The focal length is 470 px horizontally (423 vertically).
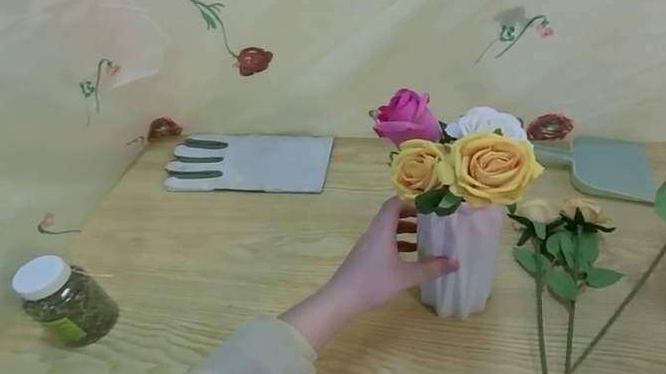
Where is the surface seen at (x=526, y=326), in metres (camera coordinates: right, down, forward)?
(0.206, 0.163, 0.510)

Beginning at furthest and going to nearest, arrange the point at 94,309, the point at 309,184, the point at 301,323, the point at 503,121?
the point at 309,184 → the point at 94,309 → the point at 301,323 → the point at 503,121

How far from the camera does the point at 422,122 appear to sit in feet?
1.176

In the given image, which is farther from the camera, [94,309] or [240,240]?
[240,240]

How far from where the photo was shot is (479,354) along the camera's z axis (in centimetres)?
49.4

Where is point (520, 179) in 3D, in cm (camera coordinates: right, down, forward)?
(11.7, -0.5, 28.7)

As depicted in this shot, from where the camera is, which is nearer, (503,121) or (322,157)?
(503,121)

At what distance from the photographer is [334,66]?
658 mm

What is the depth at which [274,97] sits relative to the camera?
0.725 meters

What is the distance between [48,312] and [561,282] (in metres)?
0.534

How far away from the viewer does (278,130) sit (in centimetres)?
78.0

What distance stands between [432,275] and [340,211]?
248 mm

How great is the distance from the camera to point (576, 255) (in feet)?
1.766

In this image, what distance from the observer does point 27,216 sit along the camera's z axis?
603 mm

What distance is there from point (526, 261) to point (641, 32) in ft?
1.139

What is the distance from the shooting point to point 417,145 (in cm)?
34.9

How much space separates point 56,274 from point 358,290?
0.311 m

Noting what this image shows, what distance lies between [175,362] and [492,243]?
1.184 feet

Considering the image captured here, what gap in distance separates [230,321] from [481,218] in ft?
1.060

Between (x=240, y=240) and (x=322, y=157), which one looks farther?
(x=322, y=157)

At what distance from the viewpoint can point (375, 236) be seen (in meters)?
0.446

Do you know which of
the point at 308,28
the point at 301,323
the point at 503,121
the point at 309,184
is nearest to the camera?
the point at 503,121

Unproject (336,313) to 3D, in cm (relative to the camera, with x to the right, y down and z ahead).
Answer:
(0.4, 11.7, 42.1)
